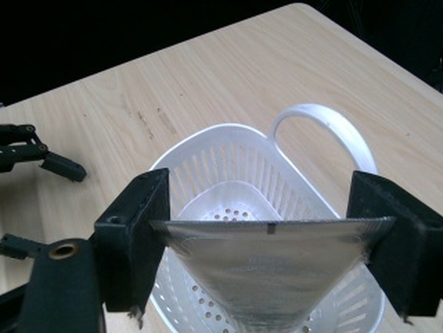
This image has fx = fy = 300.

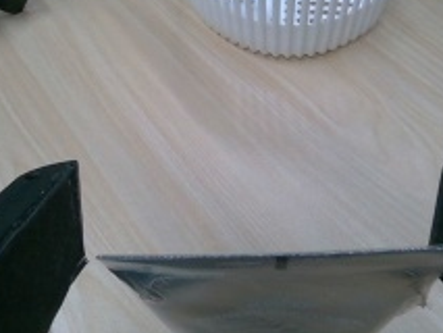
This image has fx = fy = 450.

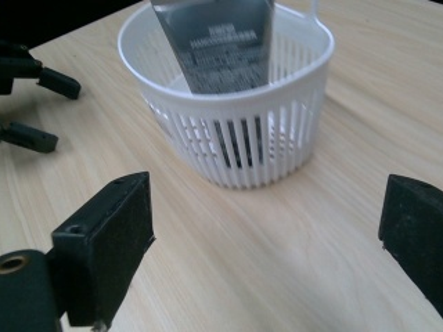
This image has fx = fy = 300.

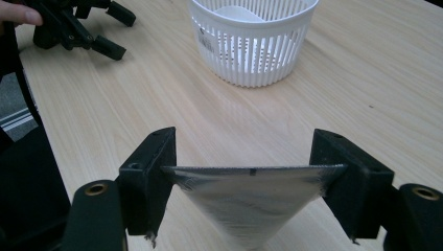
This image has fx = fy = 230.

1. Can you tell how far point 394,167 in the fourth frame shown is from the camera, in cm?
Roughly 23.5 centimetres.
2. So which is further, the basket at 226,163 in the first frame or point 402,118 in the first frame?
Point 402,118 in the first frame is the more distant one.
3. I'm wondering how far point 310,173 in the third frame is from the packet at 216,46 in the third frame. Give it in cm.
About 12.6 centimetres apart.
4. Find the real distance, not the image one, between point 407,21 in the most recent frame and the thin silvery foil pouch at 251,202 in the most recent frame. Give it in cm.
About 44.1 centimetres apart.
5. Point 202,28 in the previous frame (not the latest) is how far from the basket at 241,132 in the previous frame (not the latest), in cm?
Straight line: 6.4 centimetres.
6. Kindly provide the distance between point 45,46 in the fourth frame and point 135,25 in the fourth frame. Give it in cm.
Close to 14.0 centimetres.
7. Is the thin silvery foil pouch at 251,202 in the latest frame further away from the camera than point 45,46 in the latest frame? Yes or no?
No.
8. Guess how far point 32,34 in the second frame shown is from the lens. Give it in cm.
It's roughly 31.5 centimetres from the lens.
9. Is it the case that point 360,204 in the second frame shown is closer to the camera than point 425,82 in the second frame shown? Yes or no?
Yes.
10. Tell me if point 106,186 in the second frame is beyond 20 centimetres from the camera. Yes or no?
Yes.
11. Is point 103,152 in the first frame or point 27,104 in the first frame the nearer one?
Point 103,152 in the first frame is in front.
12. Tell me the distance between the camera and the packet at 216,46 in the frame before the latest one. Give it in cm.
About 17.9 centimetres from the camera.
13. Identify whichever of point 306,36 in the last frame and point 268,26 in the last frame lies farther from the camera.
I think point 306,36 in the last frame.
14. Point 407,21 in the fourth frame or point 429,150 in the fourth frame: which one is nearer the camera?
Point 429,150 in the fourth frame.
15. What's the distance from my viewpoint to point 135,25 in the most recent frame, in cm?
Around 38.6 centimetres.
